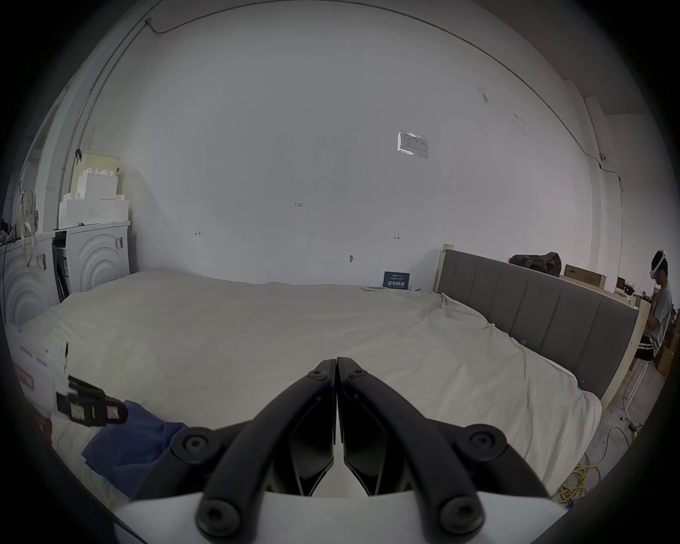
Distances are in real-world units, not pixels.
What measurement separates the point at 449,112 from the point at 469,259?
1131 mm

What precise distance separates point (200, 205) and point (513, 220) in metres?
2.38

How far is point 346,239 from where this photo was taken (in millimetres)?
1175

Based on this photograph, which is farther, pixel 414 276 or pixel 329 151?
pixel 414 276

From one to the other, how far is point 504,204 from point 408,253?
1.03 metres

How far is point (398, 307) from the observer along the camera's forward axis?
90.0 centimetres

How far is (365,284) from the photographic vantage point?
1250 millimetres

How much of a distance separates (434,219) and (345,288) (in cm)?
74.2

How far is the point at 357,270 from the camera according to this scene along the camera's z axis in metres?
1.22

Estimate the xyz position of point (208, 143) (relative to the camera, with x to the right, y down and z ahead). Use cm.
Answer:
(-83.2, -81.4, 92.1)

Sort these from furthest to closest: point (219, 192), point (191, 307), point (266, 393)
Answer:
point (219, 192), point (191, 307), point (266, 393)

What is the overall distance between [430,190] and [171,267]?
181.5 cm

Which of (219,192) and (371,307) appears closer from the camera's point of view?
(371,307)

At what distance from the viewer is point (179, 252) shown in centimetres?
105.3

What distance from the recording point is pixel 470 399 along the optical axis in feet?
1.18

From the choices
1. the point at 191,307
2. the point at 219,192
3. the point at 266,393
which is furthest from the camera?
the point at 219,192

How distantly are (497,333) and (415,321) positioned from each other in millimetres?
349

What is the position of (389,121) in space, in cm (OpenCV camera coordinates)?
(31.7, -96.4, 102.9)

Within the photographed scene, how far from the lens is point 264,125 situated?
0.95 meters

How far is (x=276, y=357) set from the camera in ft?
1.58

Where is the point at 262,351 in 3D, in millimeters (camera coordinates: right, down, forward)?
(-210, 214, 491)

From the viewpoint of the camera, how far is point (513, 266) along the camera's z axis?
637mm

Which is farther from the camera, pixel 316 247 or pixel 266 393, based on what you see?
pixel 316 247
